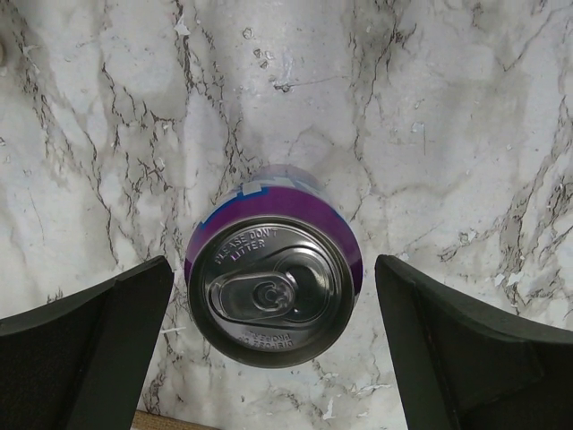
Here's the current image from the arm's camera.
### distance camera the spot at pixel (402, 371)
It's 0.114 metres away.

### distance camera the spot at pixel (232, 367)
It's 0.251 metres away.

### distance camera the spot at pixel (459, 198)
It's 0.222 metres away.

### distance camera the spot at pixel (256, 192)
It's 0.119 metres away.

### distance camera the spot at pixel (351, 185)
It's 0.220 metres away.

